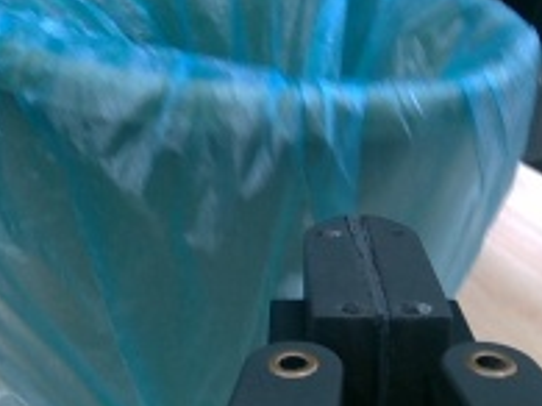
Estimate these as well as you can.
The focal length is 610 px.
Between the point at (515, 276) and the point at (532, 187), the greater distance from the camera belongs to the point at (532, 187).
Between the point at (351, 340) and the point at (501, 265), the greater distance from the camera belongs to the point at (501, 265).
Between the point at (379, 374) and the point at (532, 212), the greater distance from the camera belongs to the point at (532, 212).
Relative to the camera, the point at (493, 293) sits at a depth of 40.9 centimetres.
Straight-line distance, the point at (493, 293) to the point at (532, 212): 13.3 centimetres.
